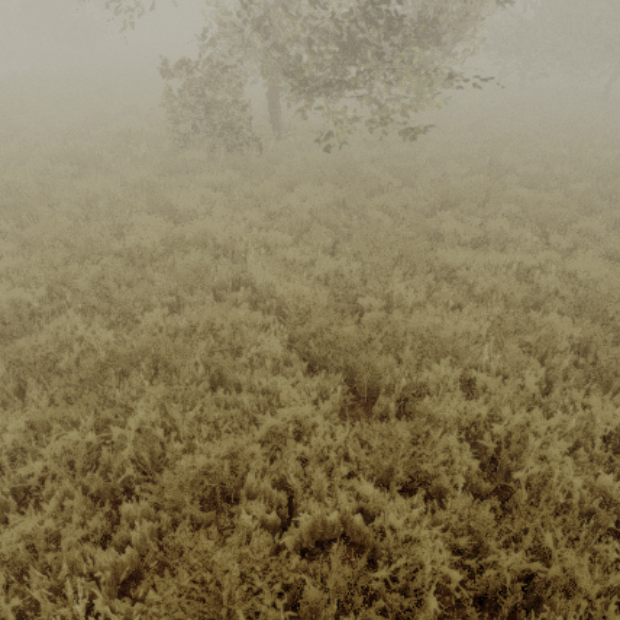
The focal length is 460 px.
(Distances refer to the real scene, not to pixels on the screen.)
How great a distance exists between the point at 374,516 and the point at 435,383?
1.64 metres

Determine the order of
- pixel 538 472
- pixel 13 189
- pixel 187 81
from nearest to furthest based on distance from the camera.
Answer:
pixel 538 472, pixel 13 189, pixel 187 81

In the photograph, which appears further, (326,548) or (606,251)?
(606,251)

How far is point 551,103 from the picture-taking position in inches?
967

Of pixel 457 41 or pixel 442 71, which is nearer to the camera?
pixel 442 71

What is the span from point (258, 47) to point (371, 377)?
24.9 feet

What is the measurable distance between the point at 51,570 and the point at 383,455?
267 centimetres

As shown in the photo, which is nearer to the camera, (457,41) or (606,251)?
(606,251)

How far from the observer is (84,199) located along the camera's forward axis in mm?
9121

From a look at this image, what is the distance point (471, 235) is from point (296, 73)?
5.16 m

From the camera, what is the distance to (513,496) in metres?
3.78

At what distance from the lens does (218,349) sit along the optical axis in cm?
513

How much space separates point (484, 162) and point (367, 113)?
6659mm

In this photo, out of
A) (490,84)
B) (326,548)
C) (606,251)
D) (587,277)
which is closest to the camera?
(326,548)

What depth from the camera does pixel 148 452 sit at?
3.89 metres

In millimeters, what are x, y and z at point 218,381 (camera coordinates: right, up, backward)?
(-968, -760, -4892)

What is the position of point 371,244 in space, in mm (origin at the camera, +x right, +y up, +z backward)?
(1031, 1092, -7730)

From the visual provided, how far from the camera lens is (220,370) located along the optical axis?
16.1 feet

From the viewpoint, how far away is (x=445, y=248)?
8.01 m

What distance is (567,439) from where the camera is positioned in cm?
429

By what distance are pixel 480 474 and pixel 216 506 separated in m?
2.39

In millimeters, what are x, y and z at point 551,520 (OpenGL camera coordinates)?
(1660, -1450, -3146)

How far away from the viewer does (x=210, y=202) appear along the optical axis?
914cm
